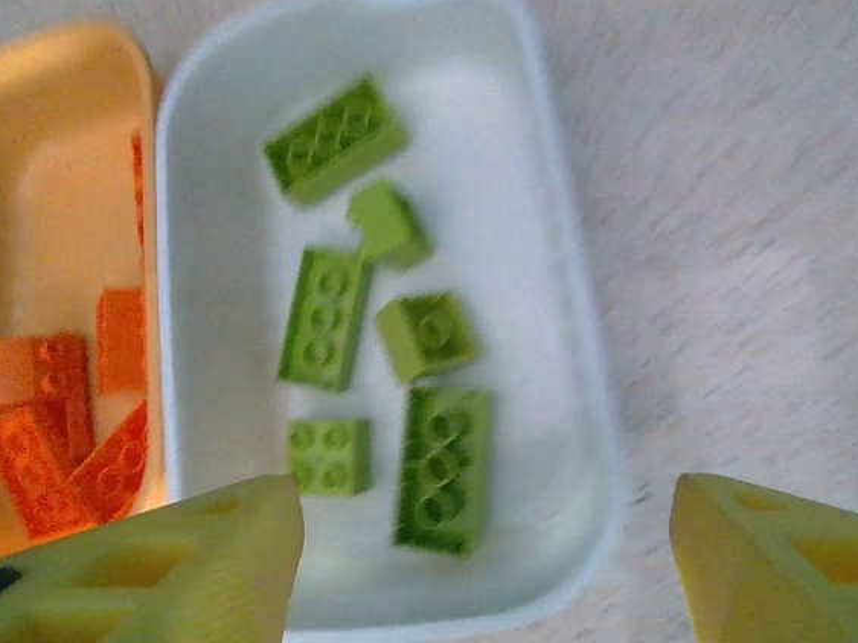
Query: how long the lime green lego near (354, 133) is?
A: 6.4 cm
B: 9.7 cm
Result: A
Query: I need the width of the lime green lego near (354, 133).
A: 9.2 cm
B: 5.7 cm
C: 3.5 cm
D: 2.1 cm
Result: C
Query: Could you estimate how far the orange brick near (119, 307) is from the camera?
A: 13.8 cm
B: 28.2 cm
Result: B
